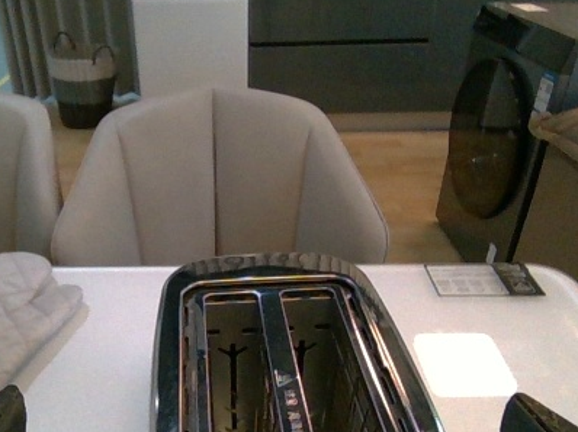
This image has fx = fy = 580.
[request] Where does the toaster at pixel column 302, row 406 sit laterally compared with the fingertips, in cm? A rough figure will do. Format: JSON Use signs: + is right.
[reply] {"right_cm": 4}
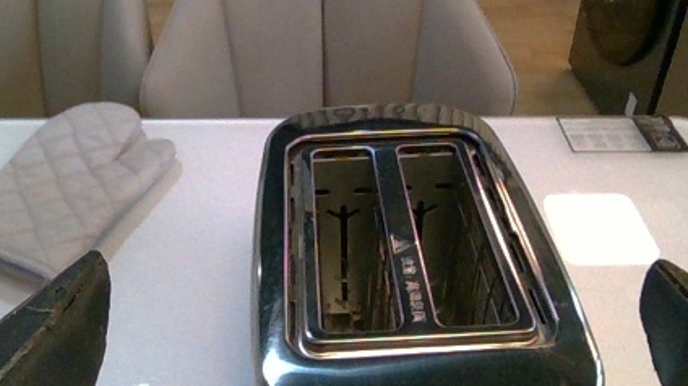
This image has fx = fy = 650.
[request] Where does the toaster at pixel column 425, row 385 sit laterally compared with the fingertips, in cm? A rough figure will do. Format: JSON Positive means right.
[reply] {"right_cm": 3}
